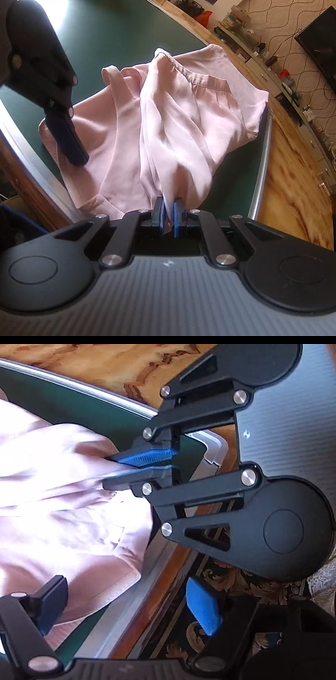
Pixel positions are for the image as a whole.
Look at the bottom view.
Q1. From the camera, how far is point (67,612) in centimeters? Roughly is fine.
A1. The z-distance from the camera to point (67,612) is 15 cm.

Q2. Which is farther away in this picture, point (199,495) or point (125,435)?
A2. Of point (199,495) and point (125,435), the one farther from the camera is point (125,435).

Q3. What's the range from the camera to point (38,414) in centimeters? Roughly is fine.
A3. From the viewpoint of this photo, point (38,414) is 26 cm away.

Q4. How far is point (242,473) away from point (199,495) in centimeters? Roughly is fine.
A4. Taking depth into account, point (242,473) and point (199,495) are 2 cm apart.

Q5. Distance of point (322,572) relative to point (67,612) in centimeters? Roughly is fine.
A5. The distance of point (67,612) from point (322,572) is about 63 cm.

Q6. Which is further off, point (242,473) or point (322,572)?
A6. Seen from the camera, of point (242,473) and point (322,572) the further one is point (322,572).

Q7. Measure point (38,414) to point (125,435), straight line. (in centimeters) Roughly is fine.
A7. A string stretched from point (38,414) to point (125,435) would measure 10 cm.

